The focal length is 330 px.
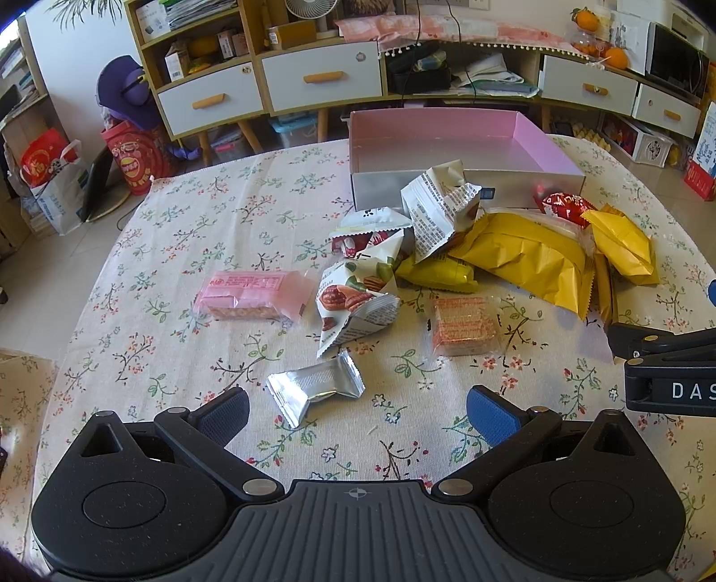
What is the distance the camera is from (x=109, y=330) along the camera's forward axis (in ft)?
0.920

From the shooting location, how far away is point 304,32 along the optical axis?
0.767m

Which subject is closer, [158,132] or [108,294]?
[108,294]

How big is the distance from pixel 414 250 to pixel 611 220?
0.168 m

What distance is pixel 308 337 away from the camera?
251mm

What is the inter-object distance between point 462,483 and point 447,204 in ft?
0.652

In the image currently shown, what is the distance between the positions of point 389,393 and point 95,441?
175mm

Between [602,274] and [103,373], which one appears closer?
[602,274]

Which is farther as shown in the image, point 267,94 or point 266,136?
point 266,136

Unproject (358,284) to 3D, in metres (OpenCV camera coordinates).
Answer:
(-0.001, -0.015, 0.204)

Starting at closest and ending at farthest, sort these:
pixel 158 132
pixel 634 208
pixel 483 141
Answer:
pixel 634 208 → pixel 483 141 → pixel 158 132

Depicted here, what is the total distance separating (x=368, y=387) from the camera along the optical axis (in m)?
0.218

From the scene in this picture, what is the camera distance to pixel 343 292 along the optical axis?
0.212 m

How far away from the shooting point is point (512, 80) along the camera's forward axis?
0.854 m

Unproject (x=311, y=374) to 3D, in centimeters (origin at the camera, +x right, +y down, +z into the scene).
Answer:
(-3.1, 4.1, 20.9)

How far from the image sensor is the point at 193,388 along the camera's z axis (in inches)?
9.13

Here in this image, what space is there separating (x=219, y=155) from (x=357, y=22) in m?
0.708

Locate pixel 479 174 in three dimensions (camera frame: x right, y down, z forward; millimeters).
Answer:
(114, -129, 286)

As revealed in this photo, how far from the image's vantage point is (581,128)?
3.559ft

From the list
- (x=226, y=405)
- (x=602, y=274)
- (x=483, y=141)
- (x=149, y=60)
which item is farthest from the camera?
(x=149, y=60)

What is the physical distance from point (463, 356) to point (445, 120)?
0.367 meters

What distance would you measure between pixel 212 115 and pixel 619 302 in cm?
121.7

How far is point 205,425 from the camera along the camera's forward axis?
0.325 feet
